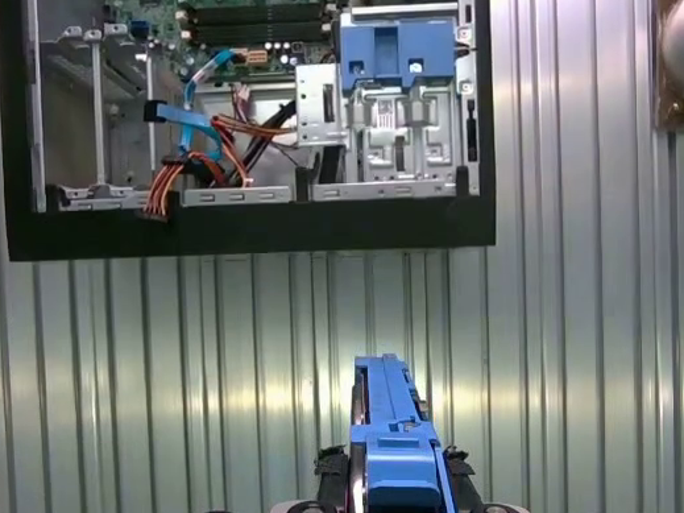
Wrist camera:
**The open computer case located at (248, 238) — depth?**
37.9 cm

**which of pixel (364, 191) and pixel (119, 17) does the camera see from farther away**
Pixel (119, 17)

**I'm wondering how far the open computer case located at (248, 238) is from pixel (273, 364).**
20.8 cm

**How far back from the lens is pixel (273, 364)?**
54.4 cm

